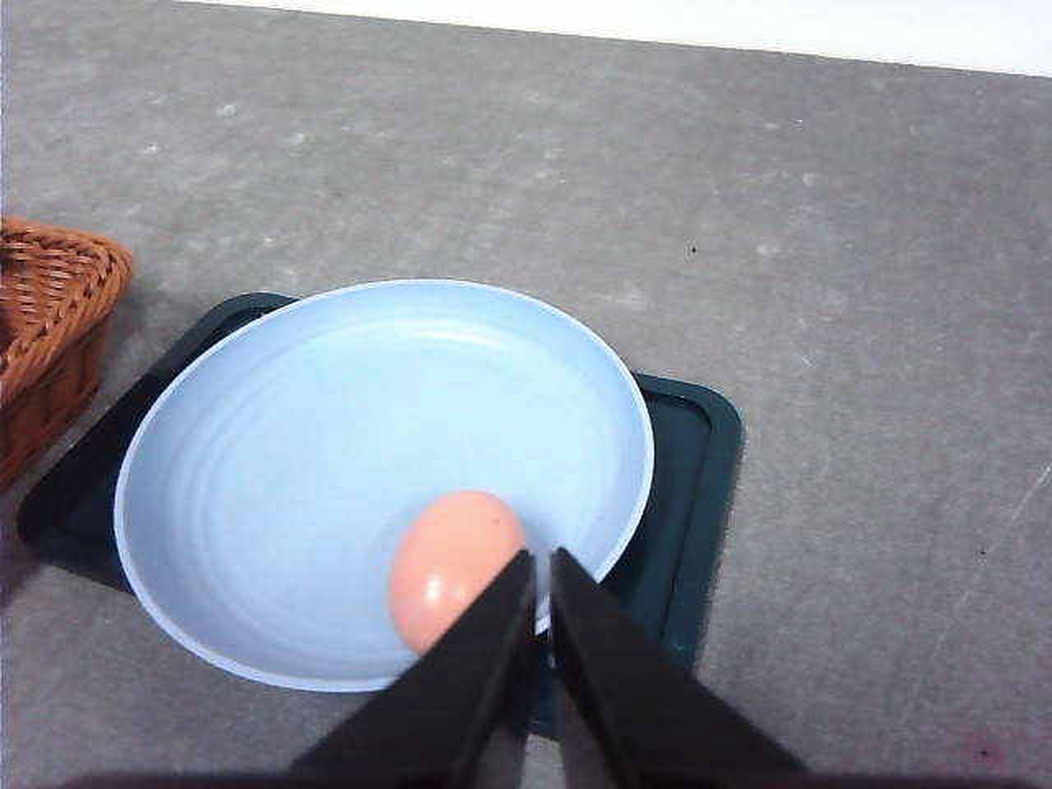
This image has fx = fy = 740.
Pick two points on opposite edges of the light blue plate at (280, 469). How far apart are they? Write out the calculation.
Real size ~ 19.6 cm
Edges: (136, 594), (615, 357)
Size in pixels = sqrt((615 - 136)**2 + (594 - 357)**2) = 534 px
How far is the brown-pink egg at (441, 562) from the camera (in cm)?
23.7
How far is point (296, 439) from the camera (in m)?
0.319
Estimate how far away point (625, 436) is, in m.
0.297
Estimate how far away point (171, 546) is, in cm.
27.2
